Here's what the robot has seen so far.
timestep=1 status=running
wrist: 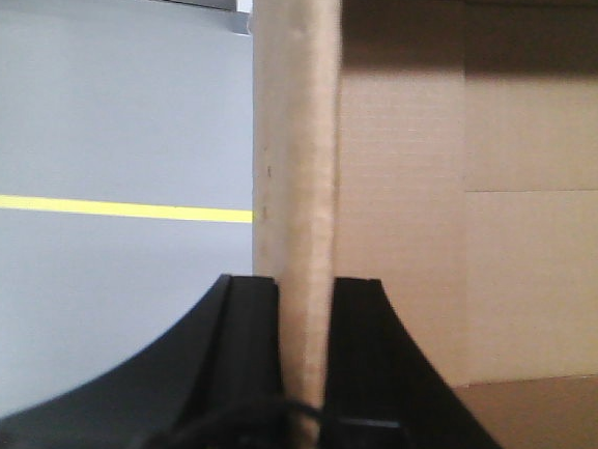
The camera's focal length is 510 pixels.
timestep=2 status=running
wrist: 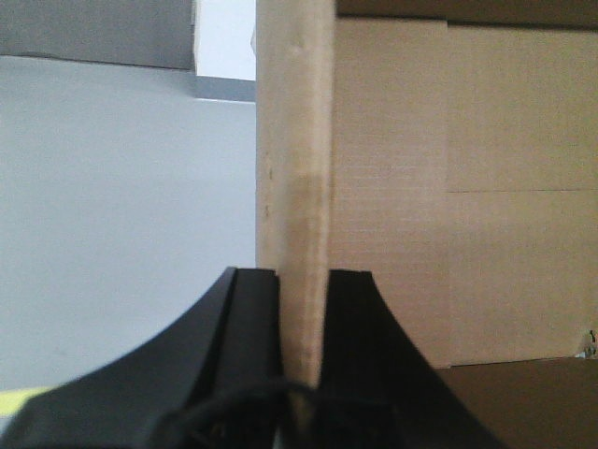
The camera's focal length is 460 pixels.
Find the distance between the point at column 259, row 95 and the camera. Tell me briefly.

I'd estimate 19.2cm.

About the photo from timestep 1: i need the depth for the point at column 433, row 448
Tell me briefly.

Close to 6.5cm.

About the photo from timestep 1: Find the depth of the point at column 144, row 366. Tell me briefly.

It's roughly 7.7cm from the lens.

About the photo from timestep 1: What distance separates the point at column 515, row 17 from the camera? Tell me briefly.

Looks like 33.4cm.

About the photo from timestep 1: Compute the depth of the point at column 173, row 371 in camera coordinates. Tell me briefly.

Estimated at 7.5cm.

